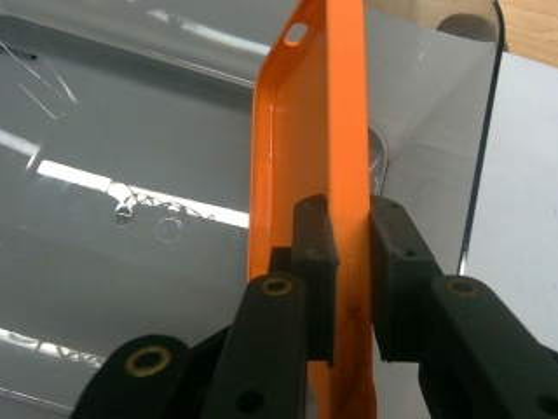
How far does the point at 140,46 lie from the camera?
8.08 inches

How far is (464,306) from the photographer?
0.197 feet

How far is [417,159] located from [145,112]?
14.1 centimetres

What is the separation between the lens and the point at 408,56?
0.686 ft

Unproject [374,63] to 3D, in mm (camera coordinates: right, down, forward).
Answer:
(53, -81, 207)

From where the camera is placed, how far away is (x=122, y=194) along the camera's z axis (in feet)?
0.608

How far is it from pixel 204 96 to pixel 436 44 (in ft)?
0.446

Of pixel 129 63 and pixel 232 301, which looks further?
pixel 129 63

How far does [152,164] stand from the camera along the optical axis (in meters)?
0.190

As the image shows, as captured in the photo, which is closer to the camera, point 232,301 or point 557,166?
point 232,301

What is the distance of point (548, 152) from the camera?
19.7 centimetres

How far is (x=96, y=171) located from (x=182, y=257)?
59 mm

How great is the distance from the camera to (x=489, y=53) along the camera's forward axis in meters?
0.099

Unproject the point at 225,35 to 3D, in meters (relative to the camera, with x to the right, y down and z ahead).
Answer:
(-0.028, -0.094, 0.208)

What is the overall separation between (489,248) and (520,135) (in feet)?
0.227

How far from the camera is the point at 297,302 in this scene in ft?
0.209

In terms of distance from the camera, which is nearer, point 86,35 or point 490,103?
point 490,103
